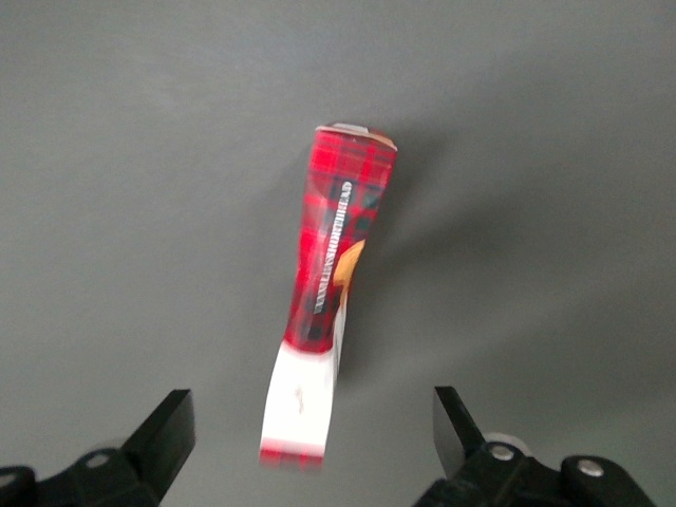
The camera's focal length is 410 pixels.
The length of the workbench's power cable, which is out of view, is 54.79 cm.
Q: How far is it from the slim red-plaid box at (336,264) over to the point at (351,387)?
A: 17.7 cm
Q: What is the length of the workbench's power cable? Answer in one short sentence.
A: The power cable is 54.79 cm long.
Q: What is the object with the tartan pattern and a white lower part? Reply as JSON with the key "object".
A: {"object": "slim package"}
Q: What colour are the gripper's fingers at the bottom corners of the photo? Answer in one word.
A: Black
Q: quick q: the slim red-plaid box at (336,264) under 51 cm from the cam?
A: Yep
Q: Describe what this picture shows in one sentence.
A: A slim red plaid package with a white section lies on a plain grey surface, with the two black fingers of a gripper at the bottom corners.
